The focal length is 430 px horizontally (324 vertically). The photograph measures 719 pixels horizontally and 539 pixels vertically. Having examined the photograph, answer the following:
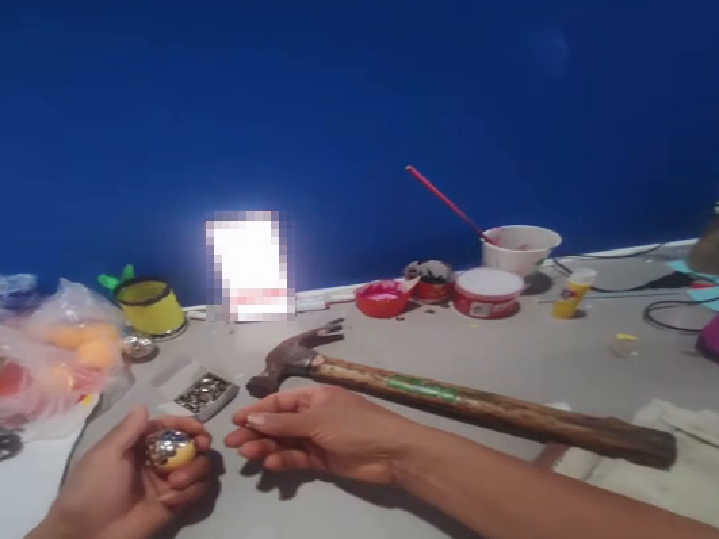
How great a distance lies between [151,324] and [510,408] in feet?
1.217

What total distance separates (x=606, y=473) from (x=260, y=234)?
408 mm

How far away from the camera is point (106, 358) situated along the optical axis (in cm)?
39.6

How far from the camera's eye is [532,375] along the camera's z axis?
1.401 ft

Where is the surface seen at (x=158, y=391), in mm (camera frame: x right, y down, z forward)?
(-182, 147, 348)

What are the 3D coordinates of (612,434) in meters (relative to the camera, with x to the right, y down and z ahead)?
(0.178, 0.161, 0.338)

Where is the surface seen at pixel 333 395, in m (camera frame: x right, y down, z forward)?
(-0.019, 0.124, 0.307)

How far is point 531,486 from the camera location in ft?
0.803

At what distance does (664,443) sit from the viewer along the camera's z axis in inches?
13.12

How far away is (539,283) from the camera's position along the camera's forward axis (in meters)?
0.585

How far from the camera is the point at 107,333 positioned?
1.355 feet

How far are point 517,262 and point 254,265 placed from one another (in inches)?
11.26

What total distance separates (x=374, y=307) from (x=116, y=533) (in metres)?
0.375

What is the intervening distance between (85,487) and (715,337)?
535 millimetres

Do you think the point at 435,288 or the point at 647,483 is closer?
the point at 647,483

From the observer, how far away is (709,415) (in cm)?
38.8

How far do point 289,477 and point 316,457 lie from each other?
0.043 metres

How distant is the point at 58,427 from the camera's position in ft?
1.080

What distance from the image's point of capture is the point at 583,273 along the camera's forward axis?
0.474 meters

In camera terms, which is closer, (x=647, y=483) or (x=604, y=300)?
(x=647, y=483)
